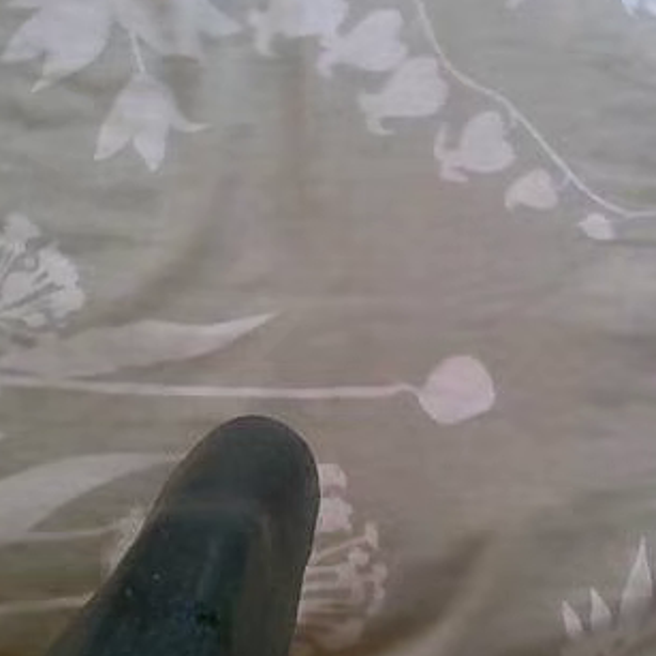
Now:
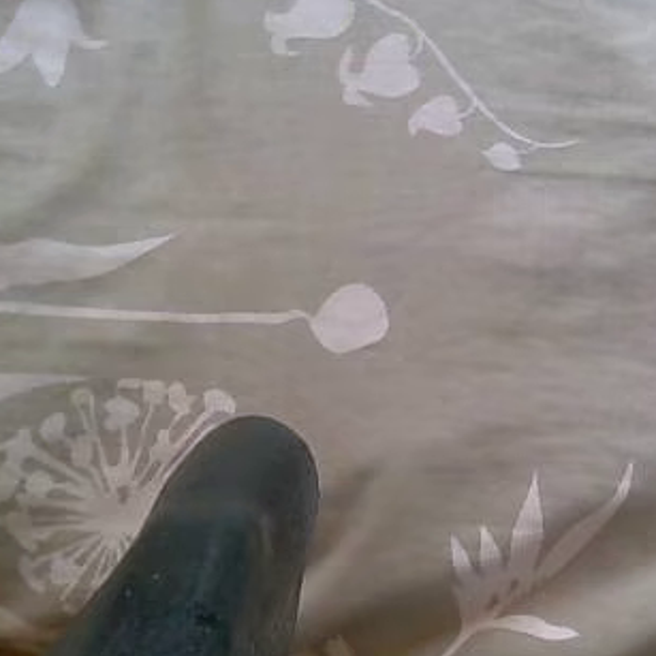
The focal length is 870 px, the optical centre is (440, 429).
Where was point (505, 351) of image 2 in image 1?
[608, 417]
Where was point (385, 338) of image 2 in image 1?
[492, 408]
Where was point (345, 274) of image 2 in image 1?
[448, 346]
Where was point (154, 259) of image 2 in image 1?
[261, 337]
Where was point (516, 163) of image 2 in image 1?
[610, 233]
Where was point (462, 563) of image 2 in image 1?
[574, 625]
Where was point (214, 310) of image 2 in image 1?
[322, 386]
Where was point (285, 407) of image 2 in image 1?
[395, 478]
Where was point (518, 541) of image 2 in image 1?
[627, 603]
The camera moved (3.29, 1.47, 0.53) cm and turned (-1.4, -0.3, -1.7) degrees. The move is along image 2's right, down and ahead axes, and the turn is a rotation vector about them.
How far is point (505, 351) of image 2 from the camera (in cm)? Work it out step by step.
Same point in image 1: (608, 417)
Lens distortion: small
Without the rotation = (608, 417) rotated by (1.4, 0.3, 1.7) degrees = (613, 401)
Shift in x = 613 - 505 = 108 px
Pixels from centre = 613 - 440 = 173 px
Depth = (focal length * move right - pixels from centre * move ahead) / shift = (870 * 3.29 - 173 * 0.53) / 108 = (2862.3 - 91.69) / 108 = 2770.61 / 108 = 25.7 cm
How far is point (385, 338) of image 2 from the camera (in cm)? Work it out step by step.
Same point in image 1: (492, 408)
Lens distortion: small
Without the rotation = (492, 408) rotated by (1.4, 0.3, 1.7) degrees = (498, 388)
Shift in x = 498 - 385 = 113 px
Pixels from centre = 498 - 440 = 58 px
Depth = (focal length * move right - pixels from centre * move ahead) / shift = (870 * 3.29 - 58 * 0.53) / 113 = (2862.3 - 30.74) / 113 = 2831.56 / 113 = 25.1 cm
